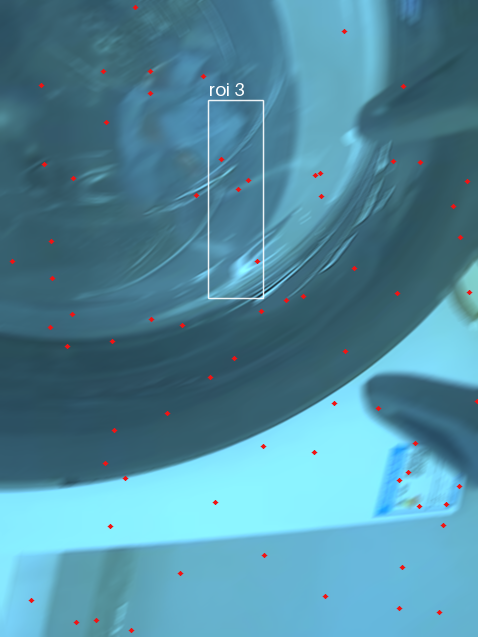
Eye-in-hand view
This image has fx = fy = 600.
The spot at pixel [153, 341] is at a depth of 38.4 cm.
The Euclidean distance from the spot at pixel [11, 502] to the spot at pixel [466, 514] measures 42.8 cm.
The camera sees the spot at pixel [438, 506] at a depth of 57.5 cm.
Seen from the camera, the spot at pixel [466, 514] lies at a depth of 59.7 cm.
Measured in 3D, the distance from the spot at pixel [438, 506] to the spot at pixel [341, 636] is 24.6 cm.
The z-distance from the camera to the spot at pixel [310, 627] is 75.9 cm.
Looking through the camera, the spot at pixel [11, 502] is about 38.7 cm away.
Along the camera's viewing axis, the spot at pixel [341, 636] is 72.0 cm out.
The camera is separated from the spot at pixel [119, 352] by 37.6 cm.
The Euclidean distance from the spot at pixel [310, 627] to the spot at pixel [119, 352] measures 54.4 cm.
